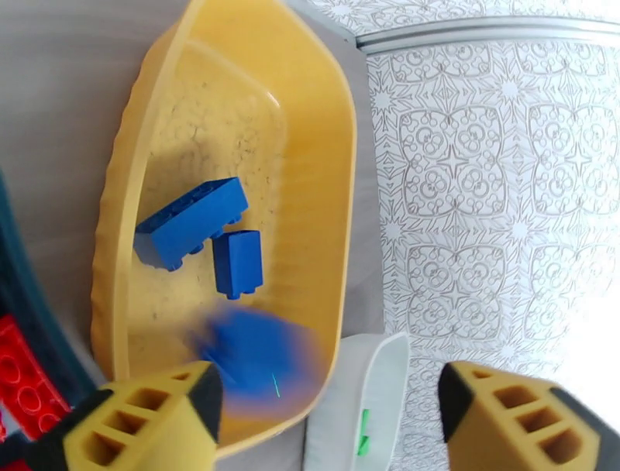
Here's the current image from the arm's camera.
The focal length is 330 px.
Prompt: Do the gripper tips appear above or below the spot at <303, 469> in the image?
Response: In the image, the gripper tips are above the spot at <303, 469>.

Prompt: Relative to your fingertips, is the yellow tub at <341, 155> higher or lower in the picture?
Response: The yellow tub at <341, 155> is higher in the picture.

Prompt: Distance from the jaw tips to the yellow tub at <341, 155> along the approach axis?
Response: Estimated 17.8 cm.

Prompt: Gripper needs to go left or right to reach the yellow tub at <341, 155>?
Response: Right, as far as I can tell.

